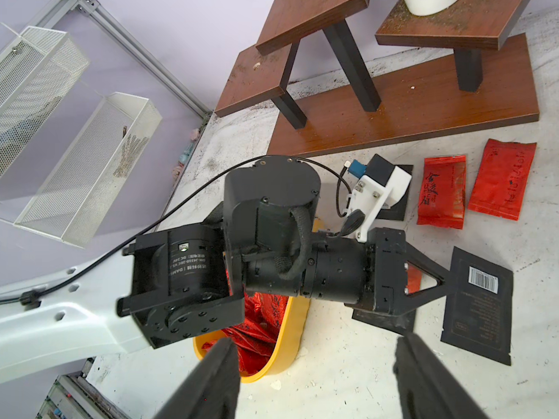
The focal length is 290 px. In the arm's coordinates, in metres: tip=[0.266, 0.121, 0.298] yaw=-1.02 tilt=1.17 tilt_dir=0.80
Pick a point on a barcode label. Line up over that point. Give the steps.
Barcode label: pixel (483, 280)
Spot straight below the gripper: (451, 396)
Gap right in the image ≈ 0.061 m
Gap up in the image ≈ 0.099 m
Image right, in the arm's axes = (cos(yaw), sin(yaw)) = (cos(-1.02), sin(-1.02)) = (0.523, -0.852)
Image up, in the arm's axes = (-sin(yaw), cos(yaw)) = (0.852, 0.523)
Move = gap right × image right + gap up × image up = 0.061 × (0.523, -0.852) + 0.099 × (0.852, 0.523) = (0.116, 0.000) m
New position = tip + move = (0.266, 0.121) + (0.116, 0.000) = (0.382, 0.121) m
Length of the move = √(0.116² + 0.000²) = 0.116 m
Lined up before the move (within 0.02 m)? 0.116 ≥ 0.02, so no
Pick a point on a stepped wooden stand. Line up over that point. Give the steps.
Stepped wooden stand: pixel (405, 116)
Spot straight below the gripper: (451, 396)
Gap right in the image ≈ 0.025 m, ignoring height (the point only appears left of the landing spot because of the viewpoint)
Gap up in the image ≈ 0.356 m
Image right, in the arm's axes = (cos(yaw), sin(yaw)) = (cos(-1.02), sin(-1.02)) = (0.523, -0.852)
Image up, in the arm's axes = (-sin(yaw), cos(yaw)) = (0.852, 0.523)
Move = gap right × image right + gap up × image up = 0.025 × (0.523, -0.852) + 0.356 × (0.852, 0.523) = (0.316, 0.165) m
New position = tip + move = (0.266, 0.121) + (0.316, 0.165) = (0.582, 0.286) m
Length of the move = √(0.316² + 0.165²) = 0.356 m
Lined up before the move (within 0.02 m)? 0.356 ≥ 0.02, so no
